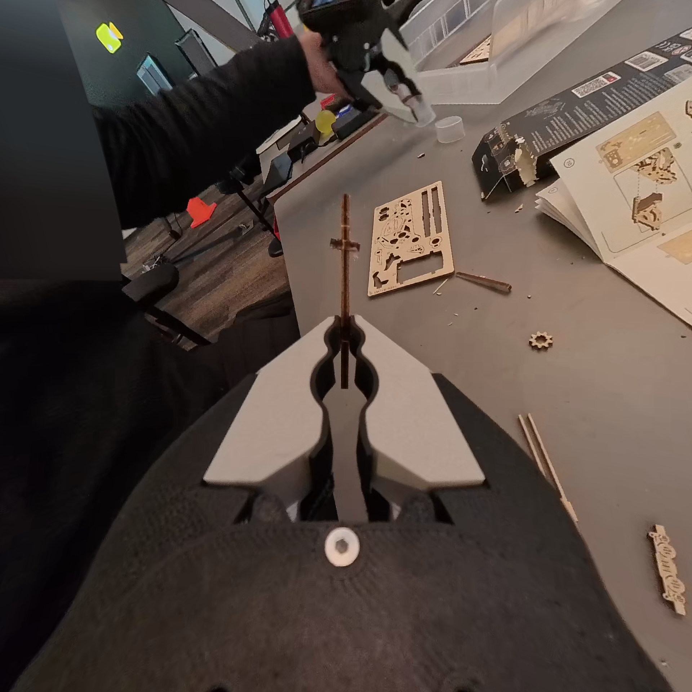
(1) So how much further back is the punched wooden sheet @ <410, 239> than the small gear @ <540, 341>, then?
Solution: 4.8 inches
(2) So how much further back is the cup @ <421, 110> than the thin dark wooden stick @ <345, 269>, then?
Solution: 11.2 inches
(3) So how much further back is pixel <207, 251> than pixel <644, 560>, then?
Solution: 101.0 inches
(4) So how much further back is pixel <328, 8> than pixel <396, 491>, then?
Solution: 9.7 inches
